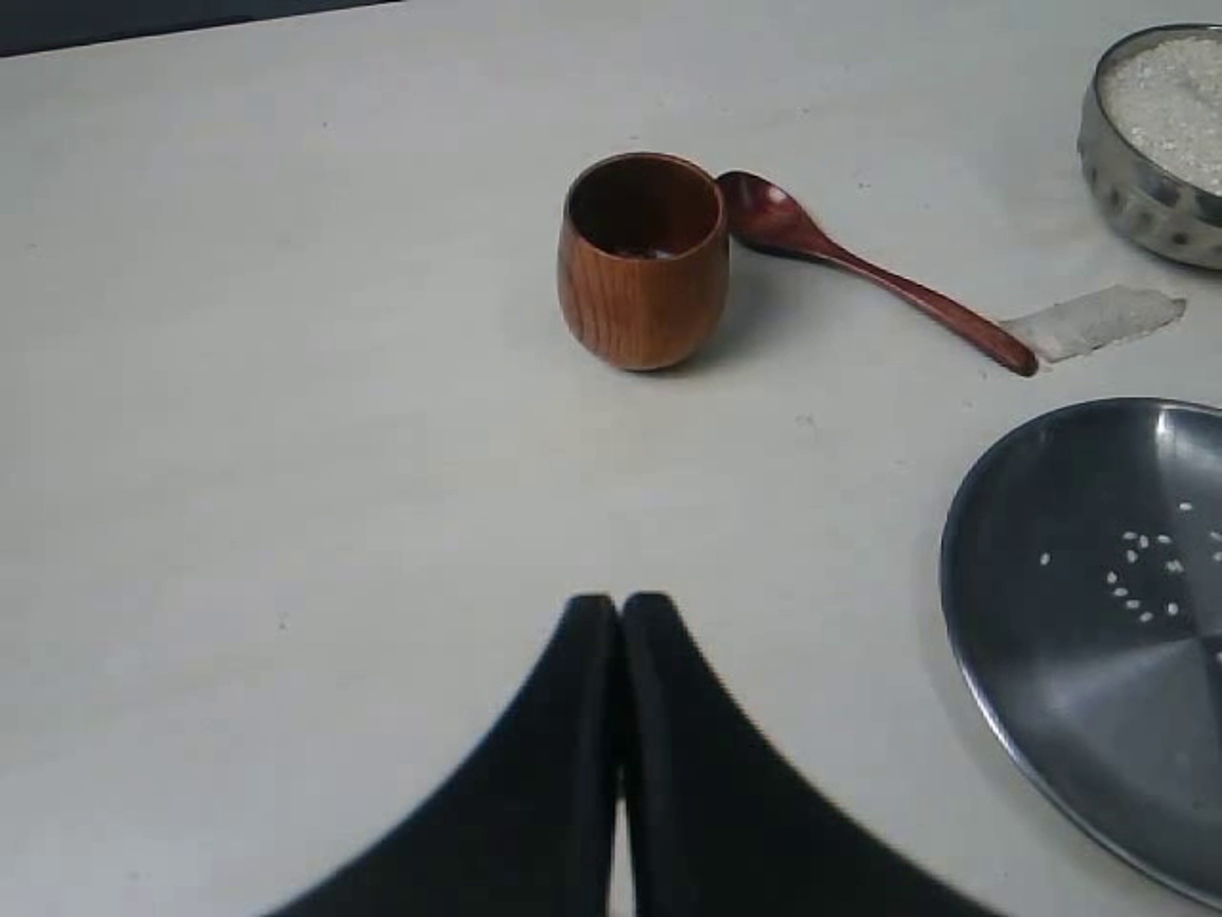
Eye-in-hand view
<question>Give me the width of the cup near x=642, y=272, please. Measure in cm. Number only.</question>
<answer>7.0</answer>
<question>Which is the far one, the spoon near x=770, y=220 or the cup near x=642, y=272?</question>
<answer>spoon</answer>
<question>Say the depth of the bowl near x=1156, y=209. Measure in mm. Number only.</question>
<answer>445</answer>
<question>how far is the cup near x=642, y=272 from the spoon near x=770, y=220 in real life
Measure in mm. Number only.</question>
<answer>135</answer>
